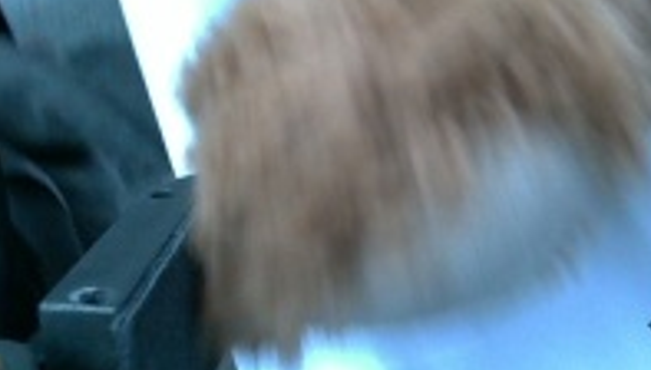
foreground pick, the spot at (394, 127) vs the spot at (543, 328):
the spot at (394, 127)
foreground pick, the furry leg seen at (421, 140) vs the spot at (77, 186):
the furry leg seen at (421, 140)
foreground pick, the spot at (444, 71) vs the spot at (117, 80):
the spot at (444, 71)
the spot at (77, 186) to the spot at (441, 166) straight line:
12.7 inches
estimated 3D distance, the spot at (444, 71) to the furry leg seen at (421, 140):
0.4 inches
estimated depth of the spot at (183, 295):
3.3 inches
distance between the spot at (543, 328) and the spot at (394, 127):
4.2 inches
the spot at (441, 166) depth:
3.3 inches
